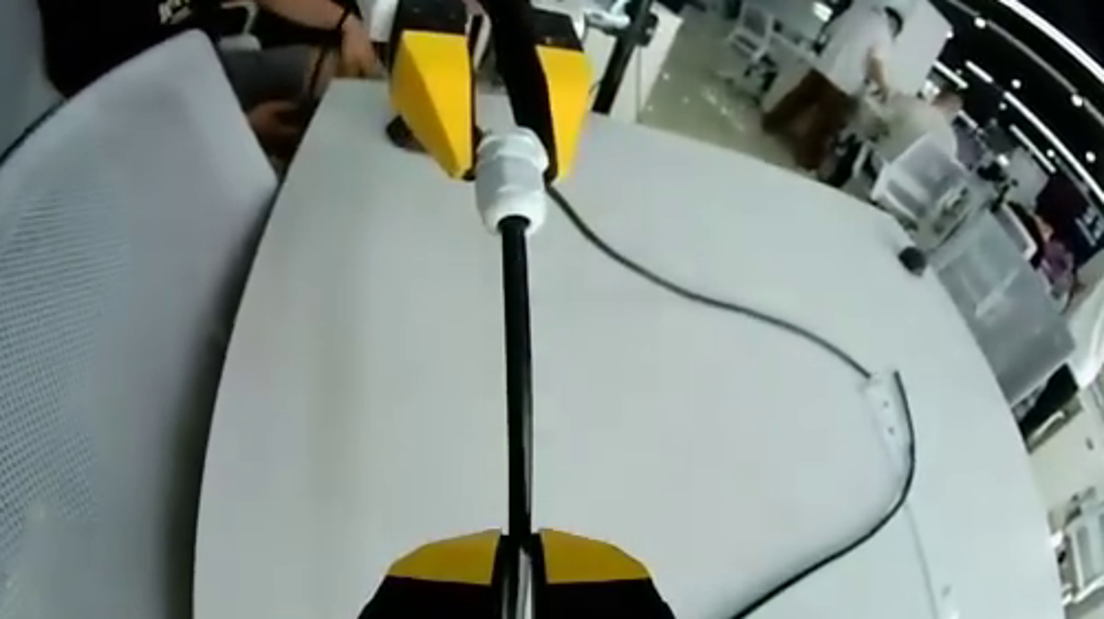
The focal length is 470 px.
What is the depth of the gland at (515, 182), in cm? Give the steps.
Real size ≈ 1.9 cm
Edges: (472, 185), (545, 181)
Apparent size = sqrt((545 - 472)^2 + (185 - 181)^2) = 73 px
Depth = focal length * real size / apparent size = 470 * 1.9 / 73 = 12.2 cm
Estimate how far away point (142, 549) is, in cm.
17.1
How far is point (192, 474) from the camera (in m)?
0.231
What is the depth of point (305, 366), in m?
0.275
